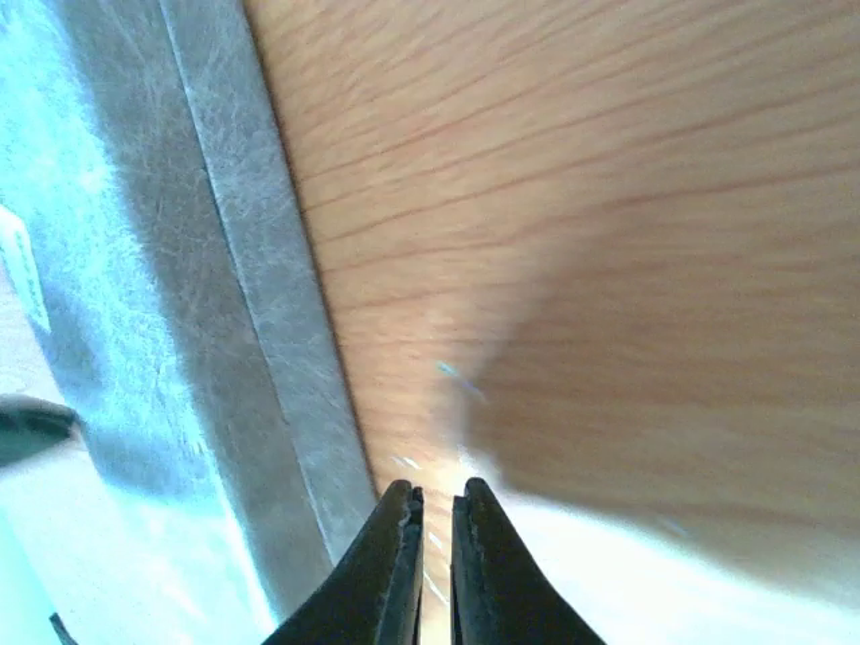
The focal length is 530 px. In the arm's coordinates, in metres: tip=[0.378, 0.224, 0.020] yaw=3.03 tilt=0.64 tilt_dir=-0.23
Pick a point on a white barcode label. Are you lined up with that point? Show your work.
White barcode label: at (24, 288)
Where the gripper would land if lowered vertically: (467, 470)
Offset right in the picture ≈ -0.084 m
Offset up in the picture ≈ 0.033 m
Picture right, in the arm's axes = (cos(yaw), sin(yaw)) = (cos(3.03), sin(3.03)) = (-0.994, 0.111)
Picture up, in the arm's axes = (-sin(yaw), cos(yaw)) = (-0.111, -0.994)
Move = offset right * picture right + offset up * picture up = -0.084 * (-0.994, 0.111) + 0.033 * (-0.111, -0.994) = (0.080, -0.042) m
New position = tip + move = (0.378, 0.224) + (0.080, -0.042) = (0.458, 0.182) m
Distance to move = sqrt(0.080^2 + (-0.042)^2) = 0.090 m
Lined up (within 0.02 m)? 0.090 >= 0.02, so no
